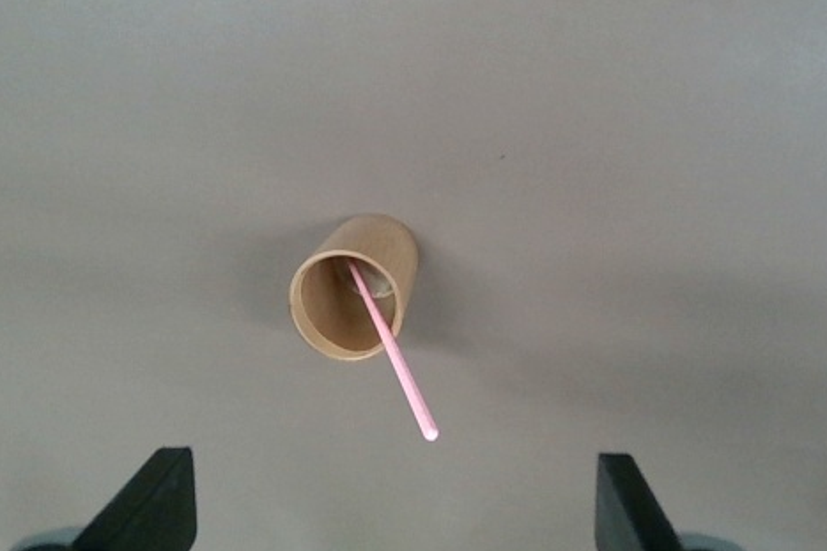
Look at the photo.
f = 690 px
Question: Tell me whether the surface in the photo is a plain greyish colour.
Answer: Yes, the surface is a plain greyish colour.

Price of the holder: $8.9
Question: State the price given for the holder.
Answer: $8.9

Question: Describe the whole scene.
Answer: A tan cylindrical cup stands on a plain grey surface with a thin pink stick leaning out of it. Two dark gripper fingers show at the bottom corners, and soft shadows fall across the surface.

Question: After a 20 inches push forward along its pointing axis, is the end effector still shy of the pink chopstick @ (394, 355)?
Answer: No

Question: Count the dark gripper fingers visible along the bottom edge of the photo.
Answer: There are two dark gripper fingers.

Question: Does the pink chopstick @ (394, 355) appear on the left or right relative to the tool tip?
Answer: left

